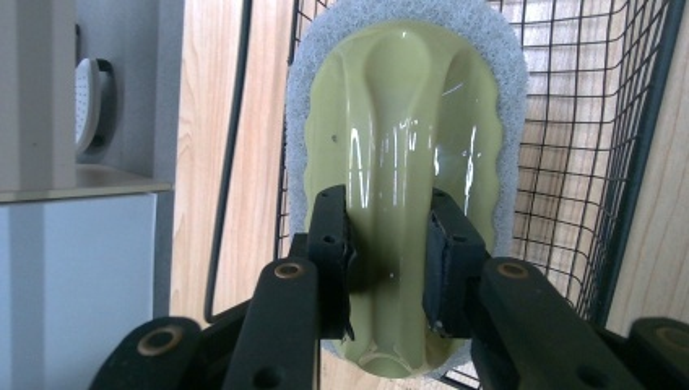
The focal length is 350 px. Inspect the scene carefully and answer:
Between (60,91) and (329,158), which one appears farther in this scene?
(60,91)

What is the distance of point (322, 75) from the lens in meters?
0.095

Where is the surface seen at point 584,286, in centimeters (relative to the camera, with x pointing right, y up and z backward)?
(12.7, -4.9, -18.6)

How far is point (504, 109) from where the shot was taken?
93mm

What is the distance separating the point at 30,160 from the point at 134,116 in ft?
1.776

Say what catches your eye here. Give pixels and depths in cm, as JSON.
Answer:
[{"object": "glossy yellow-green handle", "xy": [407, 122], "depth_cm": 7.9}]

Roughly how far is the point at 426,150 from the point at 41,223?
1325 millimetres

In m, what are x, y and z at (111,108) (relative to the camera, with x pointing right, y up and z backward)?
(-1.059, 0.396, -1.587)

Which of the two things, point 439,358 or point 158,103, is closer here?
point 439,358

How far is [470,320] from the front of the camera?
0.252 feet

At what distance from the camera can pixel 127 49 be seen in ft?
4.841

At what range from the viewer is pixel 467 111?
0.292ft

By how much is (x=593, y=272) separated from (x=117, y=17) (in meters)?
1.891

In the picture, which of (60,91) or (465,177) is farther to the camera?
(60,91)

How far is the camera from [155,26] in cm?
135.6

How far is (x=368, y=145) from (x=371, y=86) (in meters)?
0.013

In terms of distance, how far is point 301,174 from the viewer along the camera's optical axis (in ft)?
0.382

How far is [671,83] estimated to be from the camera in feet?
0.528
